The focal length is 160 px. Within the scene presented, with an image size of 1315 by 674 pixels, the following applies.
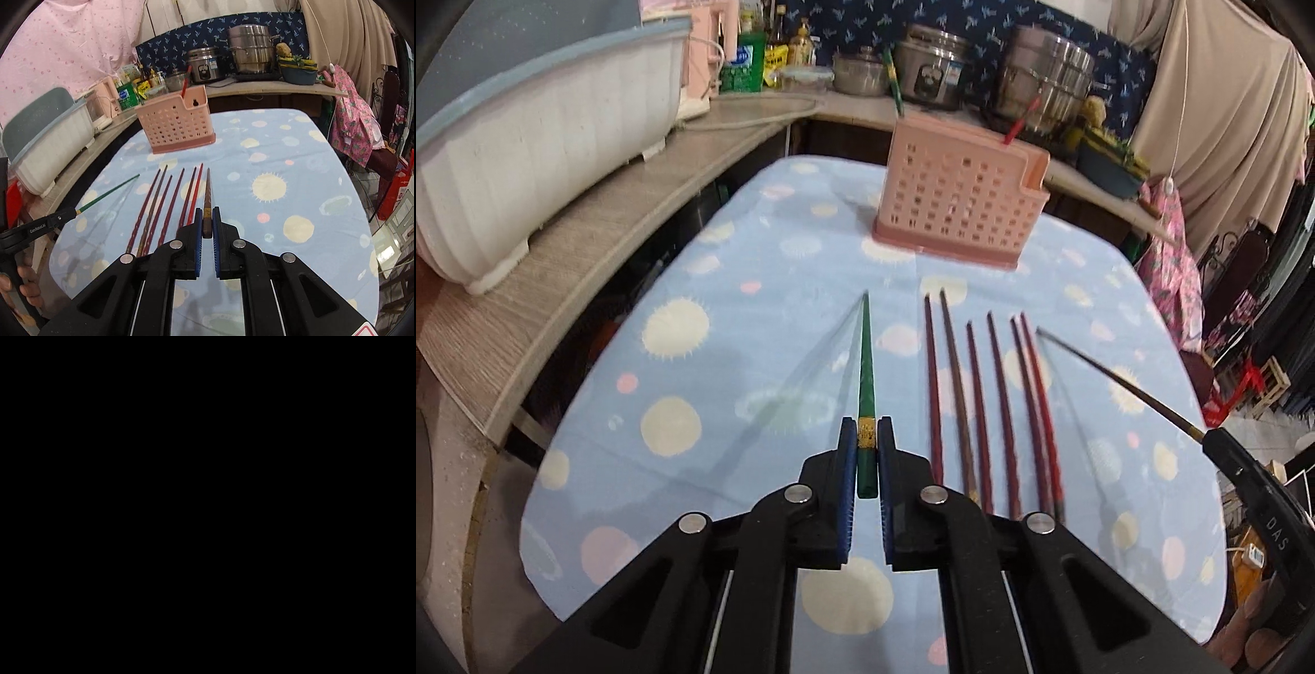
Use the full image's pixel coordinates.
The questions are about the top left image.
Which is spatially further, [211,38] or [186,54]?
[186,54]

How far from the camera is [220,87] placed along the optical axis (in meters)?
0.79

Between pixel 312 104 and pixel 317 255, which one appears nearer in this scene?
pixel 317 255

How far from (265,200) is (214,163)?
0.14 metres

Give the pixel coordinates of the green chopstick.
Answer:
(109, 193)

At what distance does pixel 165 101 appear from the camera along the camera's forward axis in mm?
339

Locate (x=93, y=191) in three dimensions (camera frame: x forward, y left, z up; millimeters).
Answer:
(382, 335, -52)

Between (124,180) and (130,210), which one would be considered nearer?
(130,210)

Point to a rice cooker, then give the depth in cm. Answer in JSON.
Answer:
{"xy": [207, 64], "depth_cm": 85.8}

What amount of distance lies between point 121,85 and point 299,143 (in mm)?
962

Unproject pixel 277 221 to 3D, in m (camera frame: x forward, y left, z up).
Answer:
(0.213, -0.103, -0.070)

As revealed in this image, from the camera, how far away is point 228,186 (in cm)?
28.8

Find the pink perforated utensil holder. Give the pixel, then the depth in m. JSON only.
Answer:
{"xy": [177, 121], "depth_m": 0.375}

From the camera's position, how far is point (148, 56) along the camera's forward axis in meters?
1.07

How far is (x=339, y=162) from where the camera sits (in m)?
0.26

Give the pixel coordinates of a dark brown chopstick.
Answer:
[207, 191]

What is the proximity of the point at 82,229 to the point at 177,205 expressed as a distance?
0.840 feet

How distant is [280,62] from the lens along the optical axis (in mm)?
662

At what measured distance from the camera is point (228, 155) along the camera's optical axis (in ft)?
1.17

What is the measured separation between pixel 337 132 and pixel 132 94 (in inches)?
49.95

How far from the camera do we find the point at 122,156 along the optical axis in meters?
0.49
